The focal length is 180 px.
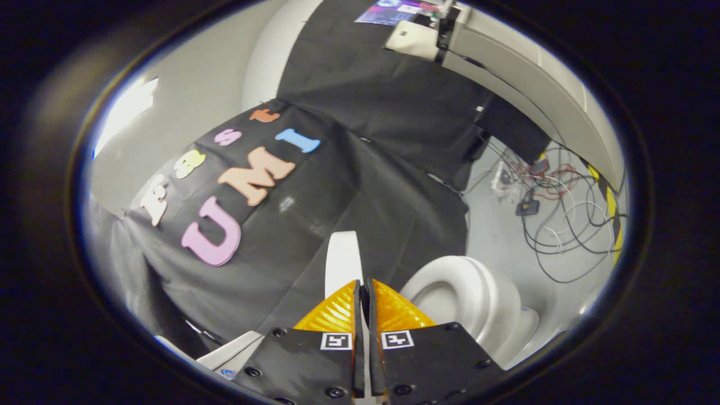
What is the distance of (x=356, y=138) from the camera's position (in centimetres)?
106.0

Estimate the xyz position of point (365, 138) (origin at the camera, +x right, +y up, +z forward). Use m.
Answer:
(0.014, 0.523, 1.098)

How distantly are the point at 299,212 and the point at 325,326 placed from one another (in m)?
0.763

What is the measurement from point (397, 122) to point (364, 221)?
0.723 m

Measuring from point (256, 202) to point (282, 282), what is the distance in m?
0.411

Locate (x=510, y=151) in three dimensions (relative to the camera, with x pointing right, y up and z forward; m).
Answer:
(0.750, 0.341, 0.667)

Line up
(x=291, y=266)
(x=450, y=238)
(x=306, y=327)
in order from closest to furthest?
(x=306, y=327), (x=291, y=266), (x=450, y=238)

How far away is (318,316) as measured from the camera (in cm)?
8.4

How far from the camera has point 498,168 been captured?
71.8 centimetres

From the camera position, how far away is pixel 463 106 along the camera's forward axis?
2.714ft

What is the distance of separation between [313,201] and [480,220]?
841 mm

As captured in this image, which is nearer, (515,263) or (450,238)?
(515,263)

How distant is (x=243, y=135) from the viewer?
0.879 m

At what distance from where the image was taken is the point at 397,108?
96.2cm

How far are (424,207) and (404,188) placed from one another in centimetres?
15.9

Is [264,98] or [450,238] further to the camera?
[264,98]

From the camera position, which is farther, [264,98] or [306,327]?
[264,98]

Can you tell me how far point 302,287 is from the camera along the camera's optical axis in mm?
633

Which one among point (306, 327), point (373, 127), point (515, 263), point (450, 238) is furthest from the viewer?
point (373, 127)

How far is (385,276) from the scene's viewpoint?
2.435 ft

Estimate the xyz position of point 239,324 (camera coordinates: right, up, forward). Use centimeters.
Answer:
(-47.0, -50.2, 43.9)

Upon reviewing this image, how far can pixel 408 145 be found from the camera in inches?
42.14

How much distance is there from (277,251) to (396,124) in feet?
3.368
